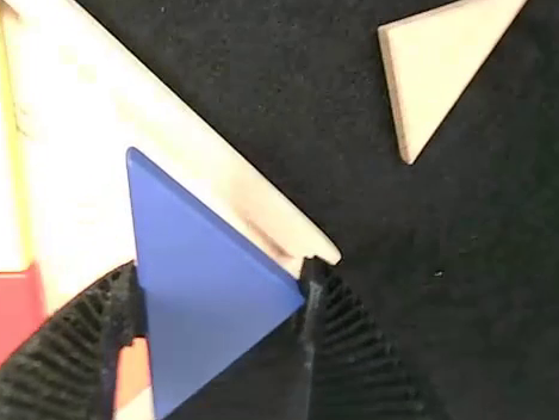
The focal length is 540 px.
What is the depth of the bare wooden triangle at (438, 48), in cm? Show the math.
Real span ≈ 2.3 cm
Opposite edges: (398, 20), (475, 74)
Span in the image = √((475 − 398)² + (74 − 20)²) = 94 px
Depth = focal length × real span / span in the image = 540 × 2.3 / 94 = 13.2 cm
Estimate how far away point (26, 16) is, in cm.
12.9
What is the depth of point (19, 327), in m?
0.159
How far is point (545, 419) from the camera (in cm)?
18.3
